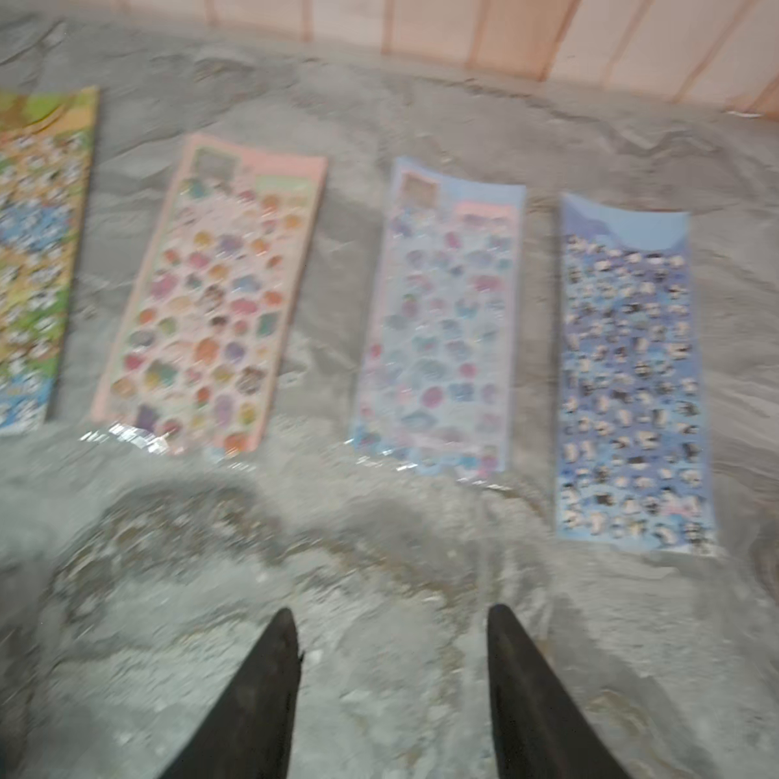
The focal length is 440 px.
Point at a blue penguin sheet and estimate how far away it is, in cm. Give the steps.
Location: (631, 442)
Edge pixels: (634, 548), (640, 212)
Apparent size = sqrt((640 - 634)^2 + (548 - 212)^2) = 336 px
Physical size ≈ 22.2 cm
Distance = focal length * physical size / apparent size = 440 * 22.2 / 336 = 29.1 cm
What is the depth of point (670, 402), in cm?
28.3
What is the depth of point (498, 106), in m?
0.343
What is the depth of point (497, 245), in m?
0.302
